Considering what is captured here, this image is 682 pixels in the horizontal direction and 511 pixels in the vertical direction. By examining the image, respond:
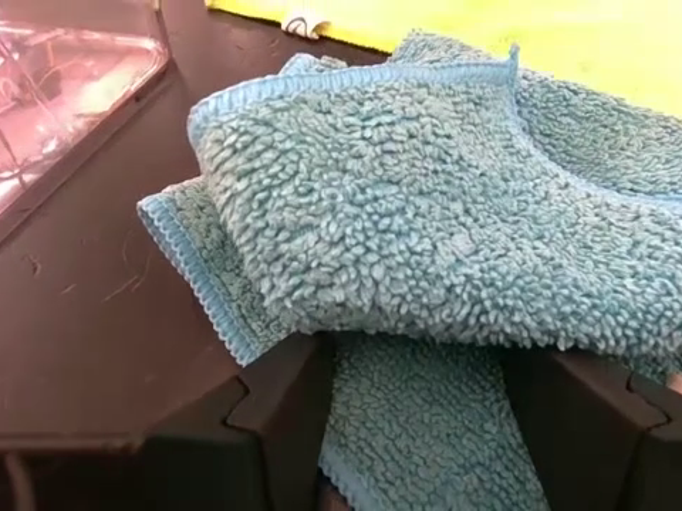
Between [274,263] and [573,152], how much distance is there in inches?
3.46

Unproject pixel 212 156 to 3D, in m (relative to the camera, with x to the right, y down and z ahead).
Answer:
(-0.026, -0.021, 0.098)

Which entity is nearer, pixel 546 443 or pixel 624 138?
pixel 546 443

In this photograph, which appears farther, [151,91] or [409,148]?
[151,91]

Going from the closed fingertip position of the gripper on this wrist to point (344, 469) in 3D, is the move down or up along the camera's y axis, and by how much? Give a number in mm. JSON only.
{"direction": "down", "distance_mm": 23}

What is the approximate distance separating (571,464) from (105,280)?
4.59 inches

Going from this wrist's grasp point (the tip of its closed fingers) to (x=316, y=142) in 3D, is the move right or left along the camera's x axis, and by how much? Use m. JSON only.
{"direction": "left", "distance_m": 0.024}

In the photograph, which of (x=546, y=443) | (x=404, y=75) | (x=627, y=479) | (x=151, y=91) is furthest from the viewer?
(x=151, y=91)

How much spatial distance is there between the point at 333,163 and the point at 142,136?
0.091m

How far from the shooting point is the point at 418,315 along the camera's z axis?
0.085 meters

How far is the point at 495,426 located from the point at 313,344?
4.1 cm

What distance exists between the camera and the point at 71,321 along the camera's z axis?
11.9 centimetres

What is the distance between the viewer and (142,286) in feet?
0.405

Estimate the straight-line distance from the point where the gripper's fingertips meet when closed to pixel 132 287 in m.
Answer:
0.075

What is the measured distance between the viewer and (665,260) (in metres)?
0.086

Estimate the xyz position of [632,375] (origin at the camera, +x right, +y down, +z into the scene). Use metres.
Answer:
(0.048, 0.020, 0.071)

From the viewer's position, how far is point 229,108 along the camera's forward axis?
0.100 meters

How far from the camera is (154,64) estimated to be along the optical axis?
17.9 centimetres

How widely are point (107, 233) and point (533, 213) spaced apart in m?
0.114

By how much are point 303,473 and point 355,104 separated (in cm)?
7.6

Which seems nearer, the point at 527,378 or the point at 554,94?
the point at 527,378

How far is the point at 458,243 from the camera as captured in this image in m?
0.090

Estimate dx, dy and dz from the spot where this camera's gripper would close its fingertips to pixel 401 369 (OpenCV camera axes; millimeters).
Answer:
(-6, 5, -10)

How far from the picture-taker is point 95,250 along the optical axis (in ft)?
0.432

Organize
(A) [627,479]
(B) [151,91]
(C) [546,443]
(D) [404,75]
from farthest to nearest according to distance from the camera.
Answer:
(B) [151,91] > (D) [404,75] > (C) [546,443] > (A) [627,479]

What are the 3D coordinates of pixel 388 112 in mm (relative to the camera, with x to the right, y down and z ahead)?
(11, -32, 103)

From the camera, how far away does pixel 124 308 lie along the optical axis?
0.393ft
